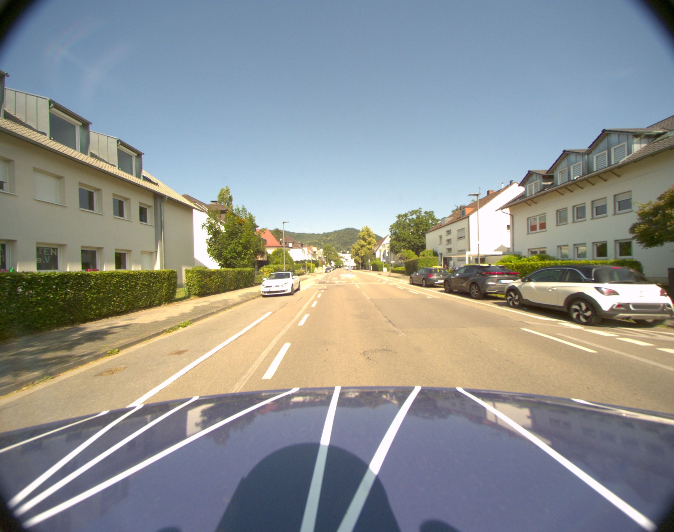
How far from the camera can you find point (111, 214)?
41.6 feet

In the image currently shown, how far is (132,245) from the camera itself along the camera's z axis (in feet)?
45.7

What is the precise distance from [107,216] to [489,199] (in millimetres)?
36226

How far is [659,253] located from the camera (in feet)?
40.5

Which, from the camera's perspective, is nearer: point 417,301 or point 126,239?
point 417,301

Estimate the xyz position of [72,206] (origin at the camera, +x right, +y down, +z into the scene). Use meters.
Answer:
(-12.18, -2.83, 10.85)

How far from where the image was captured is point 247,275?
58.5 ft

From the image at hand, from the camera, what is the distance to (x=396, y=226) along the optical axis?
58.5 m

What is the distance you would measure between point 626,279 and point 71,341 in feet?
42.8

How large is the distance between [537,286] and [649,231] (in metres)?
7.50

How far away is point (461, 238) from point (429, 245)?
11386 millimetres

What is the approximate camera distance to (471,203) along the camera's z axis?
37.7 metres

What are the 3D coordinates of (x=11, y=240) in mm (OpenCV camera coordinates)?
(-12154, -1033, 8811)

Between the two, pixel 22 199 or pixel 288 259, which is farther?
pixel 288 259

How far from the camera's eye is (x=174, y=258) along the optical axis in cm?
1746

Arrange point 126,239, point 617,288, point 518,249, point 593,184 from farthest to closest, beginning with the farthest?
point 518,249 → point 593,184 → point 126,239 → point 617,288

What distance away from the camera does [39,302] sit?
582 cm

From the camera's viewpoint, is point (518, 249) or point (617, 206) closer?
point (617, 206)

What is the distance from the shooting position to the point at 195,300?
12.0 meters

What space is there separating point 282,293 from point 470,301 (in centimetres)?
891

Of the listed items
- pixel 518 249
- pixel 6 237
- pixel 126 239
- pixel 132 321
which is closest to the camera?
pixel 132 321

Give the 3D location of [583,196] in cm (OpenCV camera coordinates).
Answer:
(1668, -490, 1607)

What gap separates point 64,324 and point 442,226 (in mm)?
40512
